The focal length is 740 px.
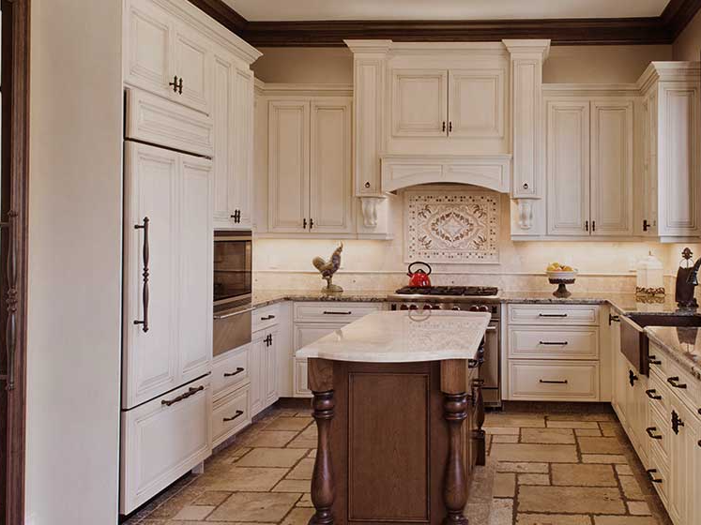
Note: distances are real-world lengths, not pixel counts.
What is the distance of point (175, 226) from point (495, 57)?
3.22 meters

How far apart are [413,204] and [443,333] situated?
3059 millimetres

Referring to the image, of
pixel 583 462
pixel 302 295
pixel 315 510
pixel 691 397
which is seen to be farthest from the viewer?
pixel 302 295

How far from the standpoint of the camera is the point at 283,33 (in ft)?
20.7

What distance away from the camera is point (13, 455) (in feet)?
9.68

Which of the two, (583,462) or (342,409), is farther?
(583,462)

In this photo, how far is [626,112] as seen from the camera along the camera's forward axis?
5.82 meters

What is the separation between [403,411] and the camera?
3.15 m

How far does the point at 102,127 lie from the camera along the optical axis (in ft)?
10.9

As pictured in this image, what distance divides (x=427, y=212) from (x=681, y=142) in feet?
6.87

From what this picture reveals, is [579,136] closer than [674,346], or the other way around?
[674,346]

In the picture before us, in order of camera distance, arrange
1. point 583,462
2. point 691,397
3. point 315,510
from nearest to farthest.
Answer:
point 691,397 → point 315,510 → point 583,462

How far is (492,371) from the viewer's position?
5.62 metres

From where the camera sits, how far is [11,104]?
2.96m

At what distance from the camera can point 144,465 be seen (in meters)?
3.52

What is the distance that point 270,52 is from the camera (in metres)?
6.43

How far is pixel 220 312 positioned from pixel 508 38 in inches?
135

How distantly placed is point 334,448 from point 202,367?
1238 mm

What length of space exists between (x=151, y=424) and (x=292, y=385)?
7.66 feet

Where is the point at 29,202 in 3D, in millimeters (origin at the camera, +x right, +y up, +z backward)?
(-1421, 264, -3304)

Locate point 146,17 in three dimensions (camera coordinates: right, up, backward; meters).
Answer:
(-0.97, 1.17, -3.54)

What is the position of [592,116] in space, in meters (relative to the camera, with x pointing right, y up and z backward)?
(1.94, 1.17, -5.85)

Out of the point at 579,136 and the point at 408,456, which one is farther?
the point at 579,136
